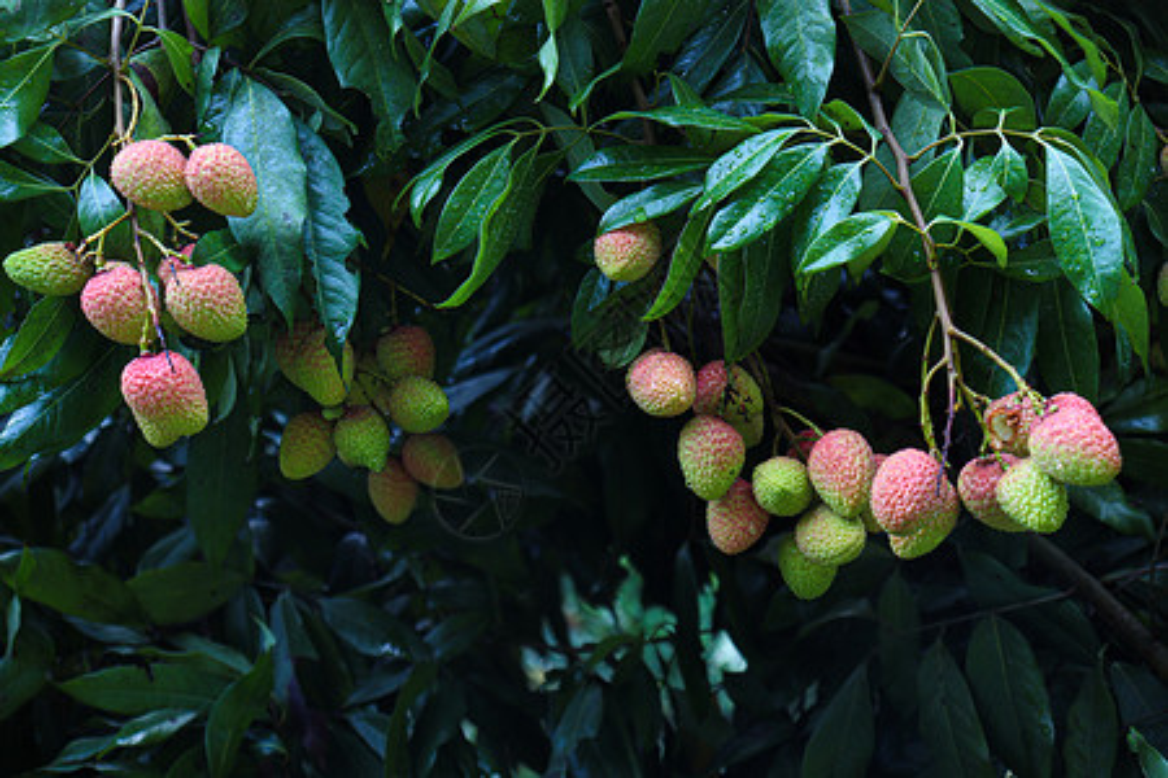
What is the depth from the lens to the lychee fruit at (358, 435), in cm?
143.5
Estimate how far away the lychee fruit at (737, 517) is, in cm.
141.0
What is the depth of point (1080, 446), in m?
1.250
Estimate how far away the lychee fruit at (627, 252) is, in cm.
135.6
